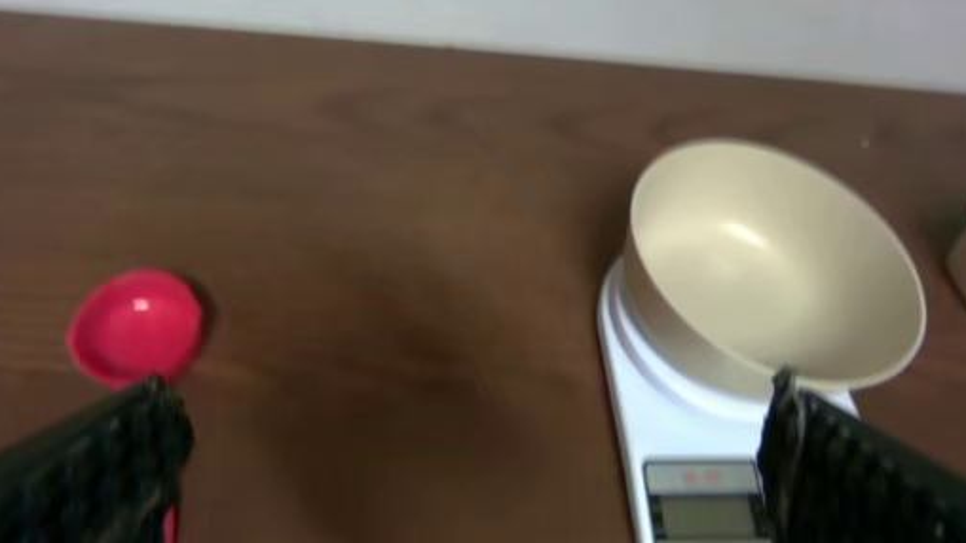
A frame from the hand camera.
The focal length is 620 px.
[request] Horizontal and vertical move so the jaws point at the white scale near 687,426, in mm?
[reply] Centering the claw on the white scale means moving it 119 millimeters right and 197 millimeters down.
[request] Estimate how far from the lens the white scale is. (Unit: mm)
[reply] The white scale lies at roughly 351 millimeters from the camera.
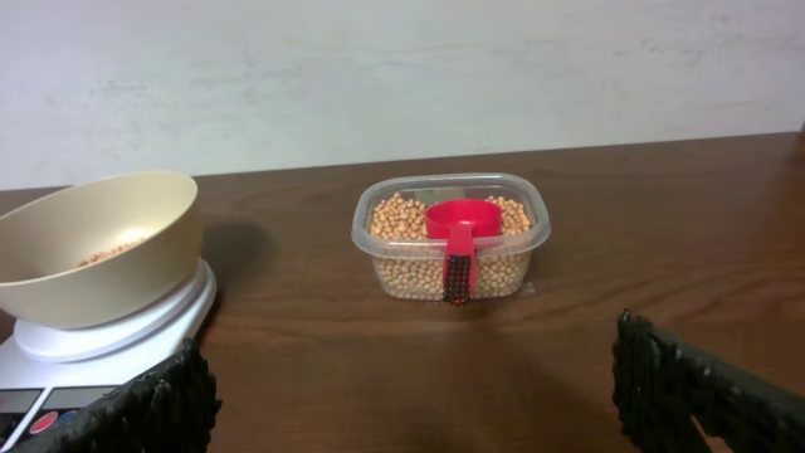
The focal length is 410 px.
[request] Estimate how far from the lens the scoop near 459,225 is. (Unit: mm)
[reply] The scoop near 459,225 lies at roughly 322 millimeters from the camera.
